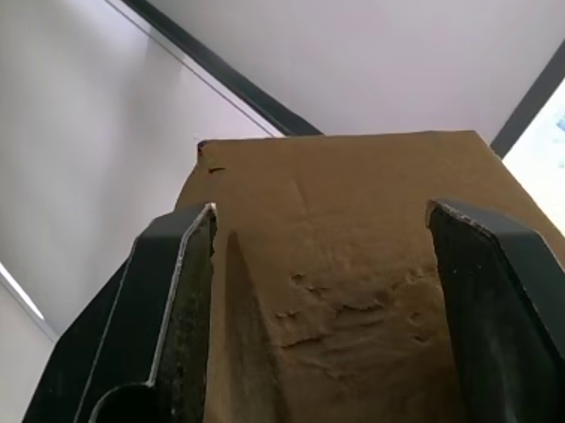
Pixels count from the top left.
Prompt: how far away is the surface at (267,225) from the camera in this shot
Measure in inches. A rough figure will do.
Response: 5

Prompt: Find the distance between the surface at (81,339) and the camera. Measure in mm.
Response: 69

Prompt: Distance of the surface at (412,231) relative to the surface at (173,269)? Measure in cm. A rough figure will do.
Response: 6

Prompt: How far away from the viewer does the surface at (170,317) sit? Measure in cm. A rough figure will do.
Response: 7

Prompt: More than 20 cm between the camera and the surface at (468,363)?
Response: no

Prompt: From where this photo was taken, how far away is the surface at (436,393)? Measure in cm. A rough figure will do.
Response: 9

